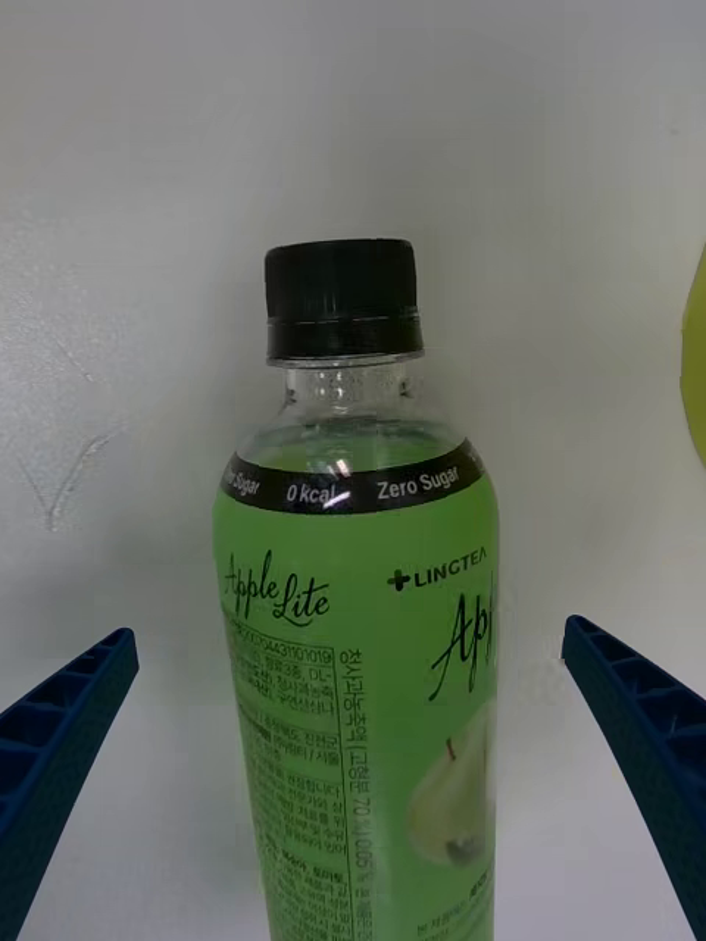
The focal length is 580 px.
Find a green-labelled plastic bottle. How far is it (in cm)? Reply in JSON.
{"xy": [362, 647], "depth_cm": 10.5}
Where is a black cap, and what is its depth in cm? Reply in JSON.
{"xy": [340, 299], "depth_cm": 10.6}
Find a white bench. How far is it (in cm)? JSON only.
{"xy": [134, 222], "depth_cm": 13.1}
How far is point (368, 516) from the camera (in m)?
0.101
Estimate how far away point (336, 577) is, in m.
0.101
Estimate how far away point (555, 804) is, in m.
0.229
